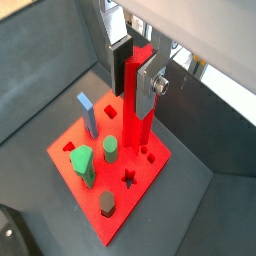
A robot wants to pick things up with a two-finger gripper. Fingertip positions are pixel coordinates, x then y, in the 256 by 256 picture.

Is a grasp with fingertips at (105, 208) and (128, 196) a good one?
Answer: No

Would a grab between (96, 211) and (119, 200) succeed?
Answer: Yes

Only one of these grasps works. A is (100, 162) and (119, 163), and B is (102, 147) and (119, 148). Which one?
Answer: B

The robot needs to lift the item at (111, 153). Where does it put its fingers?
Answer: [[110, 134], [116, 167]]

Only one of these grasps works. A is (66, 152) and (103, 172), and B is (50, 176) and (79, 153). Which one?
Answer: A

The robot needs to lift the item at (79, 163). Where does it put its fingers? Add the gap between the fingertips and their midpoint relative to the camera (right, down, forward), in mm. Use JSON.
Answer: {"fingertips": [[70, 174], [98, 153]], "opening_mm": 63, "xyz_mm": [-81, 54, 316]}

